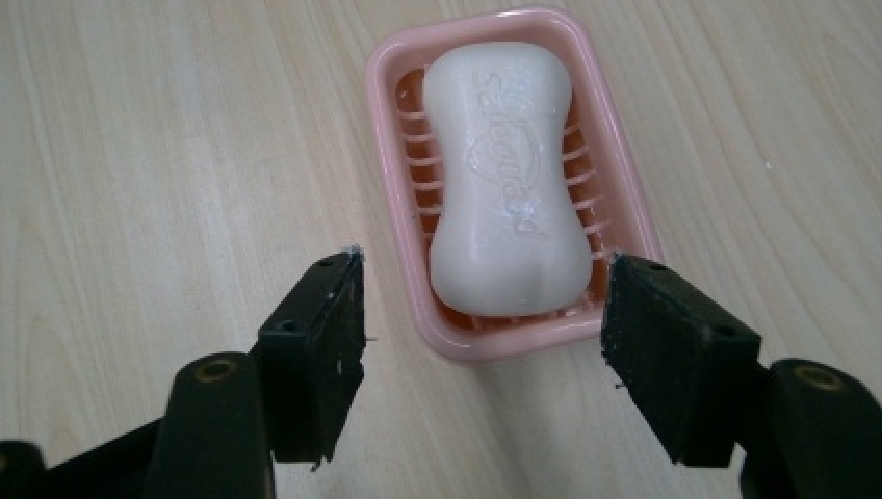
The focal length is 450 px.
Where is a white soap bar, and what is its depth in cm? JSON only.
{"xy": [510, 254], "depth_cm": 13.4}
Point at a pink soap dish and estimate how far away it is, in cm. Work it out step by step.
Location: (469, 337)
Endpoints: (389, 209), (628, 152)
Apparent size = √((628 − 389)² + (209 − 152)²) = 246 px
Real size ≈ 8.6 cm
Distance from the camera = focal length × real size ÷ apparent size = 450 × 8.6 ÷ 246 = 15.7 cm
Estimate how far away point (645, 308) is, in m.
0.081
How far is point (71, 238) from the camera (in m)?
0.183
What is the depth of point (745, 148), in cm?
19.3
